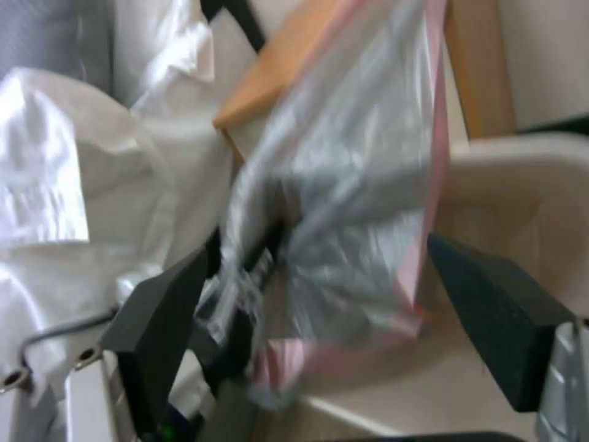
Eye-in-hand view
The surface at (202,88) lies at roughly 24 inches from the camera.
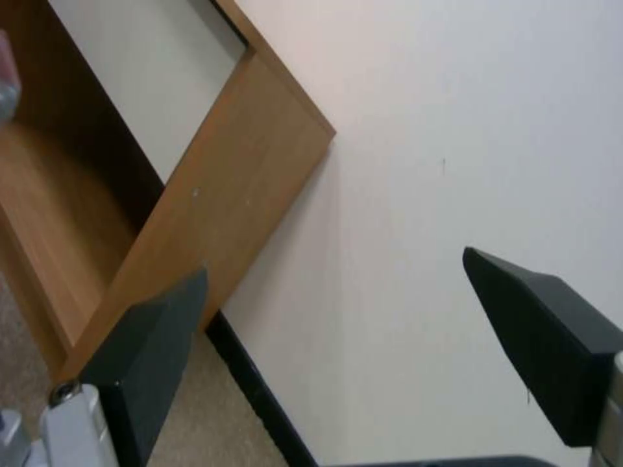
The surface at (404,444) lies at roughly 24 inches from the camera.
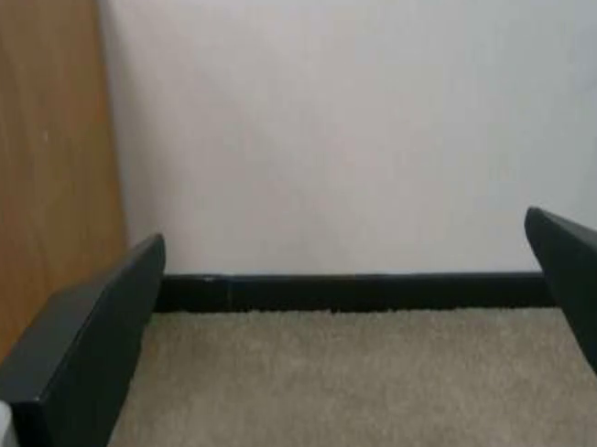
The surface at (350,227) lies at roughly 29 inches from the camera.
